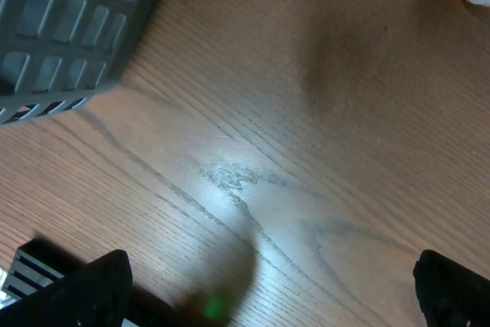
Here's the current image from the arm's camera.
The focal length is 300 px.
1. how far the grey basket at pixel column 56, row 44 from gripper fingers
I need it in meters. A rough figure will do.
roughly 0.16 m
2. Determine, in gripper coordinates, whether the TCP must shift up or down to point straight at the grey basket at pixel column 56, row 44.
up
